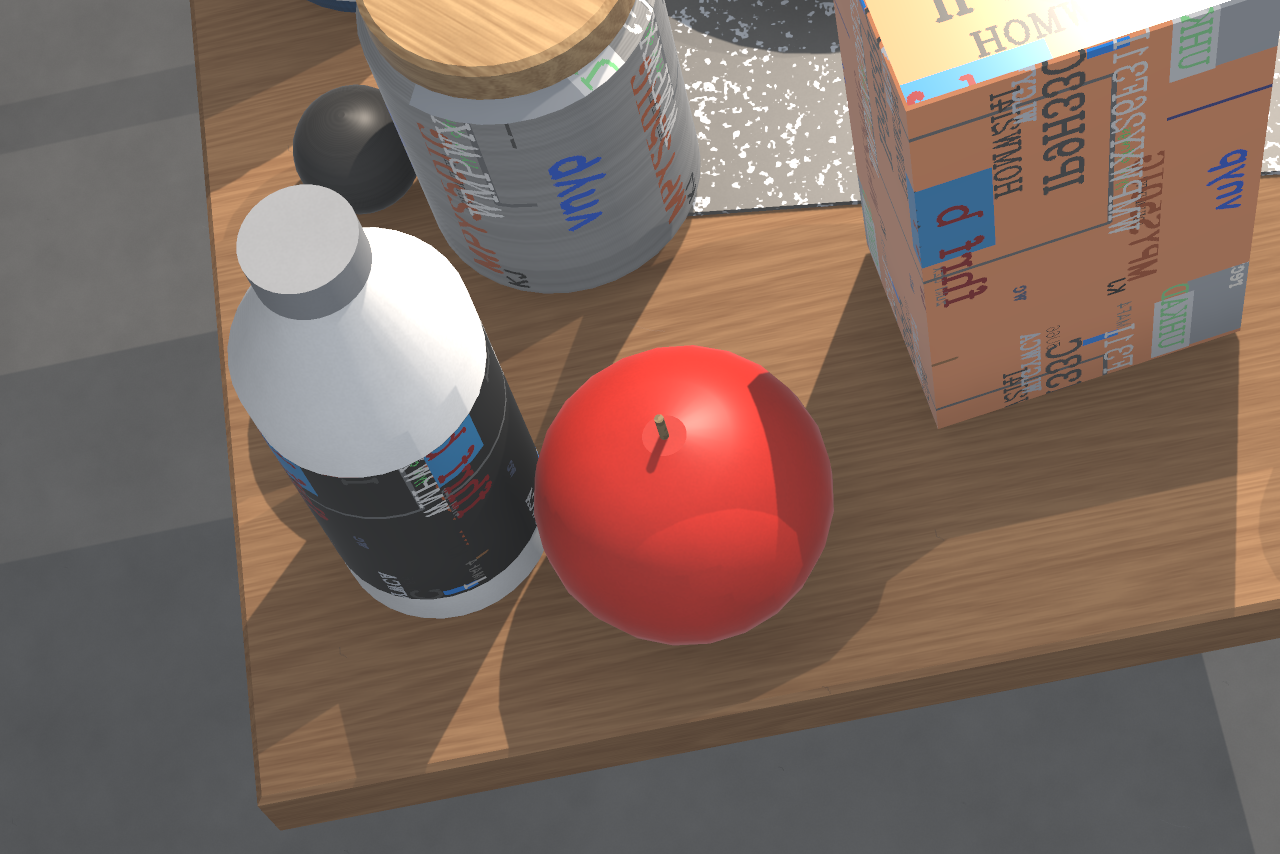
Is the ball at x=353, y=149 further back in the scene than the bottle at x=384, y=404?
Answer: Yes.
please estimate depth for the surface at x=49, y=471
(in centimeters) Roughly is fine. Say it as you would aloud.
Answer: One hundred sixty centimetres.
The surface at x=273, y=472 further away than the surface at x=302, y=449?
Answer: Yes.
